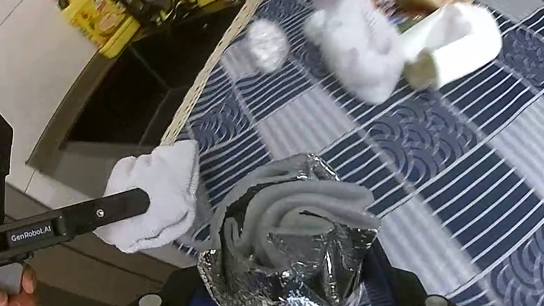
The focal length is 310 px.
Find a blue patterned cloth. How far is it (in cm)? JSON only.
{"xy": [536, 186], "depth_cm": 16.5}
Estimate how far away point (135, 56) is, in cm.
68.7
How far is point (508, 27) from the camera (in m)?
0.236
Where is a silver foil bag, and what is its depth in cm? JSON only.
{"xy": [293, 234], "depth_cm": 8.8}
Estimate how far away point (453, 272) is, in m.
0.167
